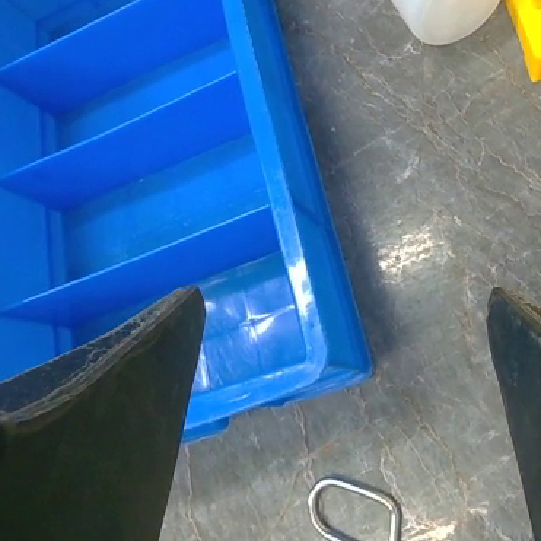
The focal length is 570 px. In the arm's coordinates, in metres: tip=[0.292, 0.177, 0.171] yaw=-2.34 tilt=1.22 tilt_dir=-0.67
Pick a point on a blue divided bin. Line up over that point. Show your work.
Blue divided bin: at (129, 161)
Spot straight below the gripper: (431, 369)
Offset right in the picture ≈ -0.177 m
Offset up in the picture ≈ 0.129 m
Picture right, in the arm's axes = (cos(yaw), sin(yaw)) = (cos(-2.34), sin(-2.34)) = (-0.696, -0.718)
Picture up, in the arm's axes = (-sin(yaw), cos(yaw)) = (0.718, -0.696)
Move = offset right · picture right + offset up · picture up = -0.177 · (-0.696, -0.718) + 0.129 · (0.718, -0.696) = (0.216, 0.037) m
Target = tip + move = (0.292, 0.177) + (0.216, 0.037) = (0.508, 0.214) m
Distance to move = √(0.216² + 0.037²) = 0.219 m
Lined up to begin with (within 0.02 m)? 0.219 ≥ 0.02, so no
